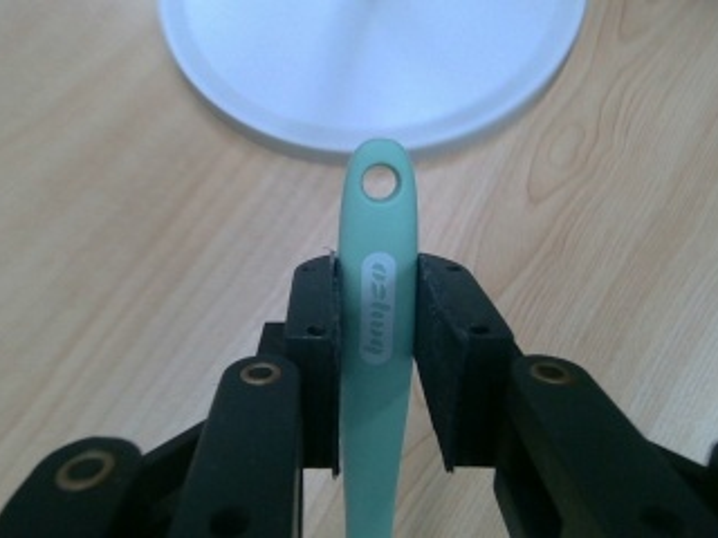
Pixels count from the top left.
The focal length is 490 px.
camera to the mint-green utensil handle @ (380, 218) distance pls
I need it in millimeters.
around 100 mm
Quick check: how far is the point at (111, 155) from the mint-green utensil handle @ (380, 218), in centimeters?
around 17.0 cm
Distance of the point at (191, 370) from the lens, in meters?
around 0.186 m
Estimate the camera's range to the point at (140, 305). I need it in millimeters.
around 194 mm
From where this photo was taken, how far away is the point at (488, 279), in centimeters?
around 19.7 cm
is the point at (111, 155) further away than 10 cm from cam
yes
